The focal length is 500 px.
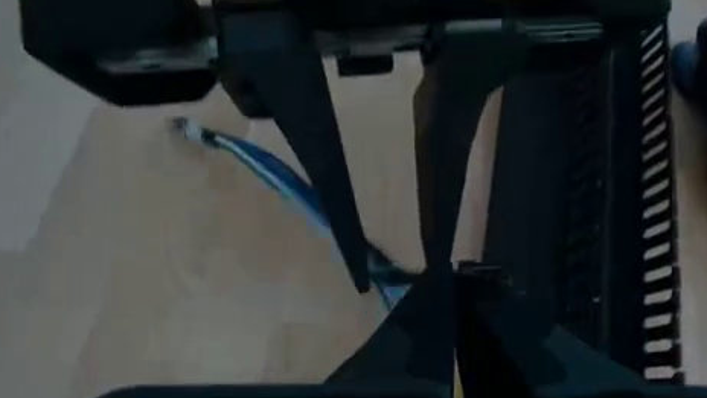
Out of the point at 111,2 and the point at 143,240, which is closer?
the point at 111,2

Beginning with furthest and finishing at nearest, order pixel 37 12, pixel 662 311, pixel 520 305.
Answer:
pixel 662 311 → pixel 37 12 → pixel 520 305

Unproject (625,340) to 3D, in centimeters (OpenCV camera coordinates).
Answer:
(16.3, 8.5, 28.0)

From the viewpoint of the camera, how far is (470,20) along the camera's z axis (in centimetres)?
15.1

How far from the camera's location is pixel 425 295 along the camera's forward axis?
0.084 meters

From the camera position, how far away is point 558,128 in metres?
0.330

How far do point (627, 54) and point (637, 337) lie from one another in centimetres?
21.4

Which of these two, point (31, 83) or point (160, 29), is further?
point (31, 83)

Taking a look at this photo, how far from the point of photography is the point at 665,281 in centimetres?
27.3

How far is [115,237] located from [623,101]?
13.49 inches

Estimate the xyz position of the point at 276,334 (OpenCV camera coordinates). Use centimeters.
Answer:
(-4.0, 7.2, 27.0)

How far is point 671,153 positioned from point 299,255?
0.239 metres

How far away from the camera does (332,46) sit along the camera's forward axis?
0.159 metres

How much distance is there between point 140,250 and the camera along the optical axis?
0.906 feet

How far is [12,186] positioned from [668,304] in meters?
0.365

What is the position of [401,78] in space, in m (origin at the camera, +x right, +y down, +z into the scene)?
(0.033, -0.081, 0.333)

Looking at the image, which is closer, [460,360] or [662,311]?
[460,360]

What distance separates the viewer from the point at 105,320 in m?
0.263

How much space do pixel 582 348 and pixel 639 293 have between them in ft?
0.890

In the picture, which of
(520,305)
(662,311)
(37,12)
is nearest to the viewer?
(520,305)

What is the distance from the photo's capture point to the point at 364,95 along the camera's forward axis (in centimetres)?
32.5

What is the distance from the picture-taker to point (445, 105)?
0.149 meters
